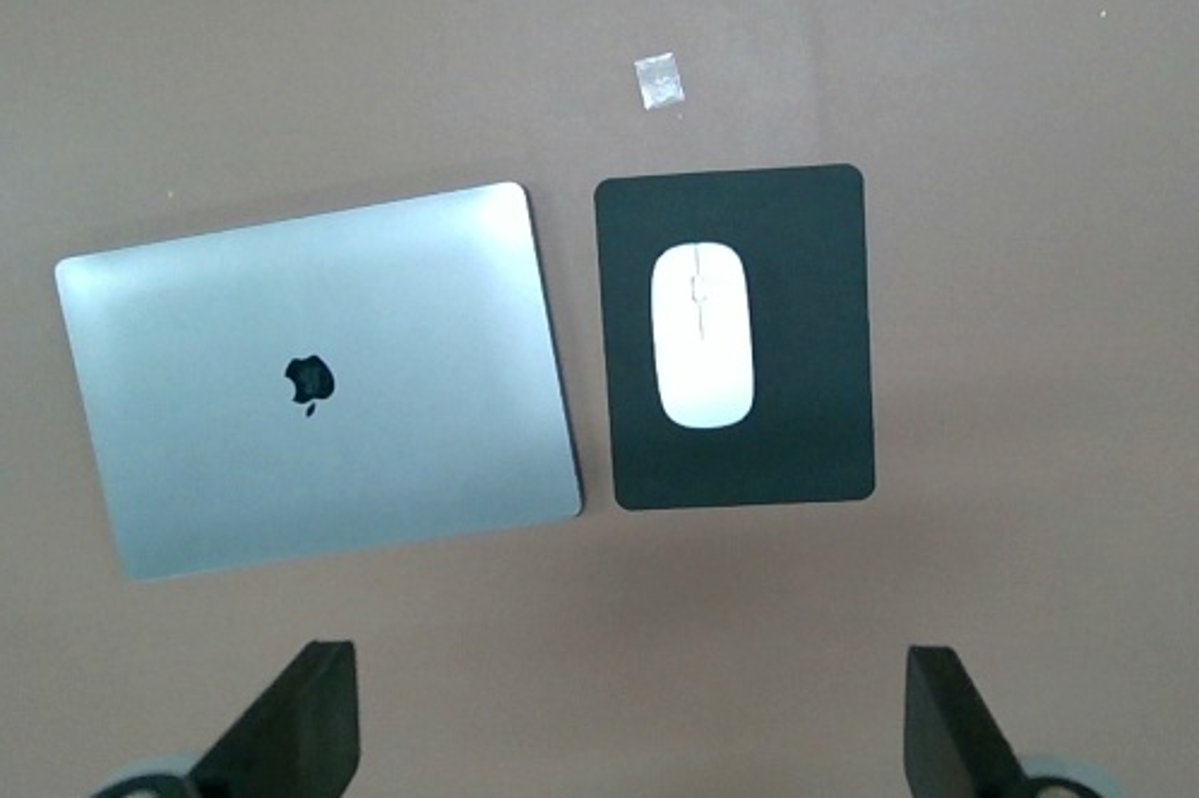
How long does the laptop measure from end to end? That's around 307 millimetres.
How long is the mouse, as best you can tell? About 116 millimetres.
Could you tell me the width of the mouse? 60 millimetres or so.
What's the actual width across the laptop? Somewhere near 210 millimetres.
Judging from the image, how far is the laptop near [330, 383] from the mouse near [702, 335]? roughly 235 millimetres
